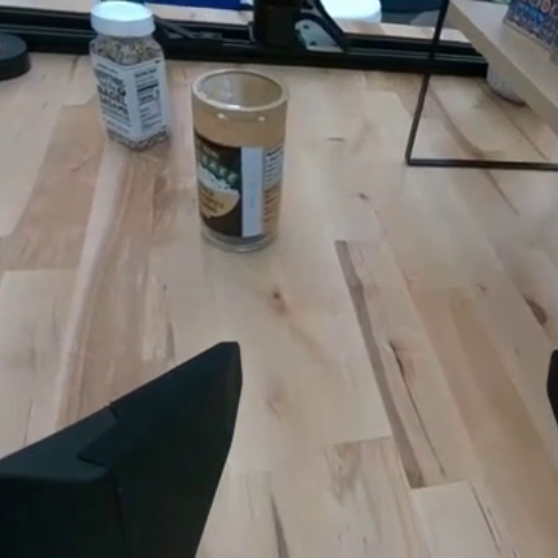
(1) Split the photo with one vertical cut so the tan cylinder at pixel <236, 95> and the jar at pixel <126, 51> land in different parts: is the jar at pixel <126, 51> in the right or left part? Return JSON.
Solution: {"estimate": "left"}
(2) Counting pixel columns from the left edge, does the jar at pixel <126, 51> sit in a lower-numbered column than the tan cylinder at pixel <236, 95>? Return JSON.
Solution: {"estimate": "yes"}
